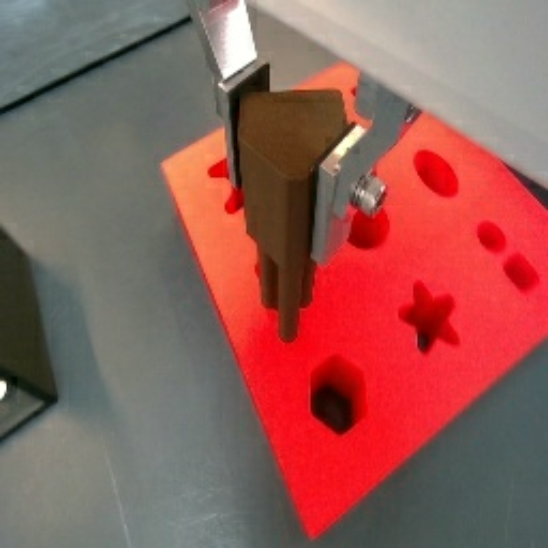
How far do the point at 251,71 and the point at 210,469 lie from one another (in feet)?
0.63

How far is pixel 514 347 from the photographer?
0.658 ft

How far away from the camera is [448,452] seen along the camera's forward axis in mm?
226

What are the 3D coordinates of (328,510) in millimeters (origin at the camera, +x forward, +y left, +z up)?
(173, -32, -93)

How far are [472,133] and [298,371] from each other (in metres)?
0.15

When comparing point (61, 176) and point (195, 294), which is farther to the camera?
point (61, 176)

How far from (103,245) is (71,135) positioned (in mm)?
127

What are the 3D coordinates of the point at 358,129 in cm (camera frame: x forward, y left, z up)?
(11.3, -3.1, 3.7)

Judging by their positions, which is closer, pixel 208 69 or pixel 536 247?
pixel 536 247

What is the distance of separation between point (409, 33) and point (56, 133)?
0.41m

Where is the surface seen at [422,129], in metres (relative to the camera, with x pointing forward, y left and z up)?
(0.273, -0.128, 0.089)

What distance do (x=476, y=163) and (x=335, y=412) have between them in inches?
7.08

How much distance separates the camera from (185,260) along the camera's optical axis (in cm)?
29.6

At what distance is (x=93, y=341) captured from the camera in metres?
0.27

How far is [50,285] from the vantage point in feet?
0.96

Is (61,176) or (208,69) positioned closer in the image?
(61,176)

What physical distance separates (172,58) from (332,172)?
0.37 m

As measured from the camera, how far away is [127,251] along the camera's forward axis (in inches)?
11.90

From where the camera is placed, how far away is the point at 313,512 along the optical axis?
0.566 ft

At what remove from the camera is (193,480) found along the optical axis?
0.23 meters

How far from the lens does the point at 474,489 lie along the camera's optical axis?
0.22 m

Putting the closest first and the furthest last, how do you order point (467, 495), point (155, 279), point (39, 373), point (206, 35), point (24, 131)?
point (206, 35) → point (467, 495) → point (39, 373) → point (155, 279) → point (24, 131)

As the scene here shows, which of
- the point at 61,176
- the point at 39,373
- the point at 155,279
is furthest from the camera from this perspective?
the point at 61,176
